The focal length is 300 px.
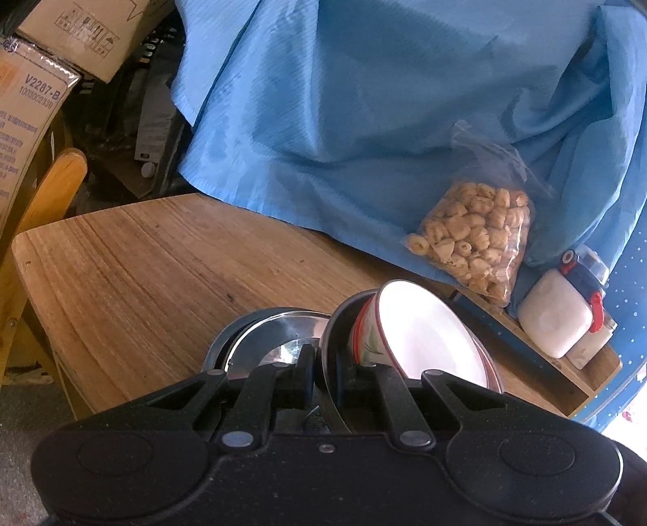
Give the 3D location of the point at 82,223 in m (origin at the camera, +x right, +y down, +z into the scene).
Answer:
(-0.225, -0.051, 0.209)

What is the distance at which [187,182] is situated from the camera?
1.183 ft

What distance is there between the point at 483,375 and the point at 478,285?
22.6 cm

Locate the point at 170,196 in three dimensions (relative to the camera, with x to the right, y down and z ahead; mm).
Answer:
(-191, -100, 326)

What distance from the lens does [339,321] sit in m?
0.15

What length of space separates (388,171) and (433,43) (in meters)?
0.22

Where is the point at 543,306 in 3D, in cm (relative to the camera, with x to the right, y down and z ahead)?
(30.2, 3.8, 34.3)

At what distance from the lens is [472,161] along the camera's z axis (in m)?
0.38

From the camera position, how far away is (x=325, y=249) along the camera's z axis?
420 mm

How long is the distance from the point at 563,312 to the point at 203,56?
535 mm

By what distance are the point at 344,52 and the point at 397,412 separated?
1.393 feet

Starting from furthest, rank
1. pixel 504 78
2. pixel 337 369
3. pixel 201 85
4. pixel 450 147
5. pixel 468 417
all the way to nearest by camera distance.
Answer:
pixel 450 147 > pixel 504 78 > pixel 201 85 > pixel 337 369 > pixel 468 417

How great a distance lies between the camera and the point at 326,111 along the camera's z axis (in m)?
0.39

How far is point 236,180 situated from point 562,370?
1.905ft

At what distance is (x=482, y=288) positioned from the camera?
355 millimetres

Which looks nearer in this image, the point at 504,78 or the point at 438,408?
the point at 438,408

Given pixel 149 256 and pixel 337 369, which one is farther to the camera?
pixel 149 256

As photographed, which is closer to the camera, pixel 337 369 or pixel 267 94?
pixel 337 369

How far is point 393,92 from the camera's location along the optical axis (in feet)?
1.13

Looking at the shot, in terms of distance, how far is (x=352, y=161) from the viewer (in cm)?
44.2

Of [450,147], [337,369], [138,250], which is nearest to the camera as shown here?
[337,369]

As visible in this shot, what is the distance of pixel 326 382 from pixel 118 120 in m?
0.66

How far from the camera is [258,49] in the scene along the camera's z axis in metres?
0.28
